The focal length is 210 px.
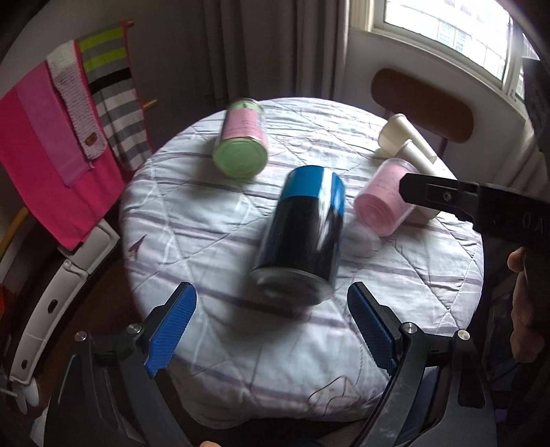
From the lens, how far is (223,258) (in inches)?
7.77

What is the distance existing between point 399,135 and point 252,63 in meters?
0.914

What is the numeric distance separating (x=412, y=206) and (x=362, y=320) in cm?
15.5

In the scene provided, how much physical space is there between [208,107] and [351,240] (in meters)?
1.385

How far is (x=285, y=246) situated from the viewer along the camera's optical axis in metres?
0.140

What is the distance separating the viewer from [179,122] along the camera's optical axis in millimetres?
1160

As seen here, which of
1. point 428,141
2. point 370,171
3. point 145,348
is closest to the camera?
point 145,348

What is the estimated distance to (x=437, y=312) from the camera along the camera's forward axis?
0.491ft

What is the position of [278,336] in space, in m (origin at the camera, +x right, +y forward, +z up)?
(0.006, 0.153, -0.087)

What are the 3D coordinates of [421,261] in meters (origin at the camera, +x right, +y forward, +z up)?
(0.165, 0.185, -0.038)

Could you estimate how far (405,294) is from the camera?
0.545ft

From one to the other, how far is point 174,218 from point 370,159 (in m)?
0.290

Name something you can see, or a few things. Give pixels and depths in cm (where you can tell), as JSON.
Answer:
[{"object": "blue band", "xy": [310, 182]}, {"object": "round quilted table", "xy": [193, 220], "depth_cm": 22.5}, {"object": "wooden chair", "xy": [423, 103], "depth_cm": 53.0}]

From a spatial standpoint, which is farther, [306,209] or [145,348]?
[306,209]

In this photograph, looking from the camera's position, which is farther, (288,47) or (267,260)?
(288,47)

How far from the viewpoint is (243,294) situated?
0.175m

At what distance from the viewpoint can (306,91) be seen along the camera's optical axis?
77.5 centimetres

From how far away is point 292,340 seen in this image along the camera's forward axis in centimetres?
15.1
